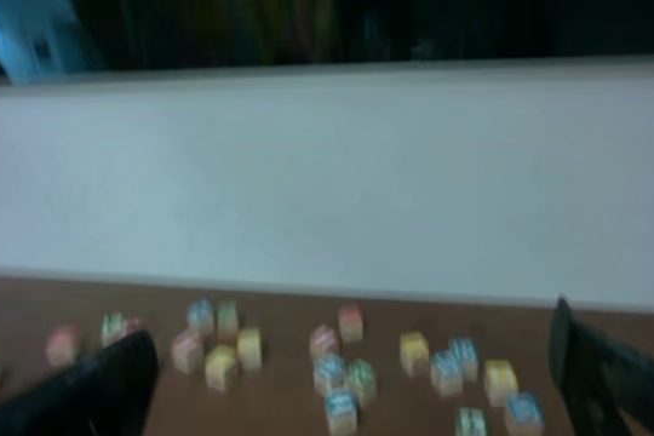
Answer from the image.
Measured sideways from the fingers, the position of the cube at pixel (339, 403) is 1.0 centimeters to the left.
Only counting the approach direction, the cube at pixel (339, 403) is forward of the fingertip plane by 23.5 centimeters.
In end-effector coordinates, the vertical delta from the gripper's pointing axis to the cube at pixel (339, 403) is 29.7 centimeters down.
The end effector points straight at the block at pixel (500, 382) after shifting 17.9 centimeters to the right and 29.8 centimeters down.
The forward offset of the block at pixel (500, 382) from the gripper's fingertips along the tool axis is 26.7 centimeters.
